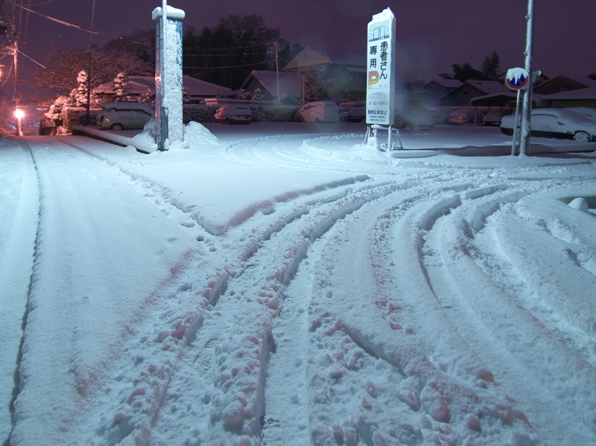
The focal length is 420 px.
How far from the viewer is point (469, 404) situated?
2.33m

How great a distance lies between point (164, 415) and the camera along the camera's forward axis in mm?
2271

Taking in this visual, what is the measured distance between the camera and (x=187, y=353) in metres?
2.78

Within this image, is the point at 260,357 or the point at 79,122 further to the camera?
the point at 79,122

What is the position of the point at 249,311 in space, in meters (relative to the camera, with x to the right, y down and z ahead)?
(-0.37, 0.68, 3.26)

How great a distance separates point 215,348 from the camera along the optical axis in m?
2.84

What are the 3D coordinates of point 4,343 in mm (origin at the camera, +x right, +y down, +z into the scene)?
(-1947, 800, 2816)

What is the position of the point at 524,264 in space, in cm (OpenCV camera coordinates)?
(224, 41, 421)

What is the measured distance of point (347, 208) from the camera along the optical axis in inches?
247

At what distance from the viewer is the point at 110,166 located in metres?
10.1

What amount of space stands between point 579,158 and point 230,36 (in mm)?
55864

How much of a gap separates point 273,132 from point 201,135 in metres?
7.94

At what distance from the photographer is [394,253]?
14.9ft

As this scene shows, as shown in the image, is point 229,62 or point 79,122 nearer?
point 79,122

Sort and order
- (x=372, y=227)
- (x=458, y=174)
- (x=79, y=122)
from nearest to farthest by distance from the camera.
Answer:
1. (x=372, y=227)
2. (x=458, y=174)
3. (x=79, y=122)

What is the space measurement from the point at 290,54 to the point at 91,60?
29.9 meters

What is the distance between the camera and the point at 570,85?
3975cm

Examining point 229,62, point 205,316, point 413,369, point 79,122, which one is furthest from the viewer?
point 229,62

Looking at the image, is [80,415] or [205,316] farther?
[205,316]

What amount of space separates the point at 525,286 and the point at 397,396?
2.13 meters

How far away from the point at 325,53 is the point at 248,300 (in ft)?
180

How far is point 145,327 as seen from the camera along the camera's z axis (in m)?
3.00

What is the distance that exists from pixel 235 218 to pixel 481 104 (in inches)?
1887
